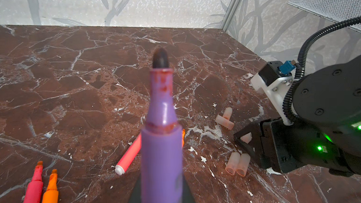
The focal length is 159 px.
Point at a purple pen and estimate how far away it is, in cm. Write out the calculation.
Position in the image: (161, 143)
Opposite edges: (141, 139), (182, 139)
Apparent span = 182 - 141 = 41 px
Real span ≈ 1.5 cm
Depth = focal length · real span / apparent span = 159 · 1.5 / 41 = 5.8 cm
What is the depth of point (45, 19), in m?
0.482
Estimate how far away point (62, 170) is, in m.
0.213
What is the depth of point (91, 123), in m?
0.271
